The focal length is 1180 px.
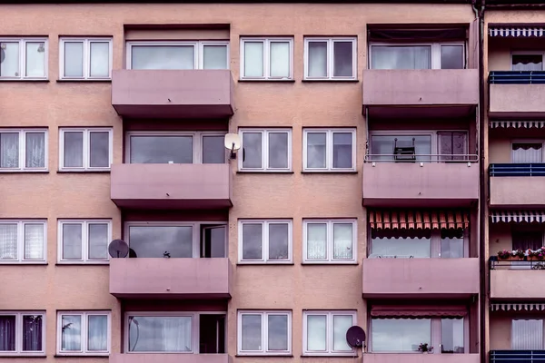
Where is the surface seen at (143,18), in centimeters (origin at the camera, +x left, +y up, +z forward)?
(439, 553, 3994)

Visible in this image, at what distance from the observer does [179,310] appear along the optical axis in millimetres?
39344

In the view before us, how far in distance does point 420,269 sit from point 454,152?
463 centimetres

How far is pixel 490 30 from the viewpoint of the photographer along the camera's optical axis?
3931cm

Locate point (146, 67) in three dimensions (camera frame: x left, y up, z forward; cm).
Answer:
(432, 391, 4047)

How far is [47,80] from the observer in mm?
39812

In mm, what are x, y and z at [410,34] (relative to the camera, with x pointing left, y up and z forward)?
(-4708, 5019, 40312)

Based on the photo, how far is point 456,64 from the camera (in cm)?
4044

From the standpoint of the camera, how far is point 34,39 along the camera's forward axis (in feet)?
132

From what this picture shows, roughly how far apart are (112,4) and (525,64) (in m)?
14.3

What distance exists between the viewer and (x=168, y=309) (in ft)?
129

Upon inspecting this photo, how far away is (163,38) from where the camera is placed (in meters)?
40.3

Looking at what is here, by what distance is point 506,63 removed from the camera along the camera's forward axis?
4028cm

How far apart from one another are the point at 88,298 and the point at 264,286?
19.1ft

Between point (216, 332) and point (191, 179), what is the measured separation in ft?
17.2

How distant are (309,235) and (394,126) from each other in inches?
189

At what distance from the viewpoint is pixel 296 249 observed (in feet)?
128

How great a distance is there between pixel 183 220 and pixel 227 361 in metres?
5.23
